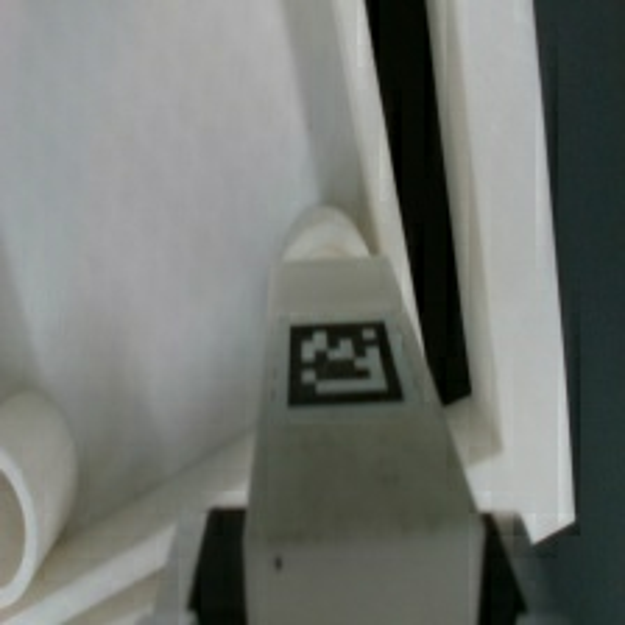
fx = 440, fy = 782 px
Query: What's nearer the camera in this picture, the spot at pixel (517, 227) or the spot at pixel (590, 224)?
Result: the spot at pixel (517, 227)
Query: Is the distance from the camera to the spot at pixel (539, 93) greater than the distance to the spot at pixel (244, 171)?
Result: no
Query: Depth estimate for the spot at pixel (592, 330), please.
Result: 160 mm
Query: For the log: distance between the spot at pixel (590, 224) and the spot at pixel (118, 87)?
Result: 163 mm
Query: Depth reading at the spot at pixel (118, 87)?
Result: 145 mm
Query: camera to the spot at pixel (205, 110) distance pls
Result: 146 mm
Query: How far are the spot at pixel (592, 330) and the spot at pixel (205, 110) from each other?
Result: 144 mm
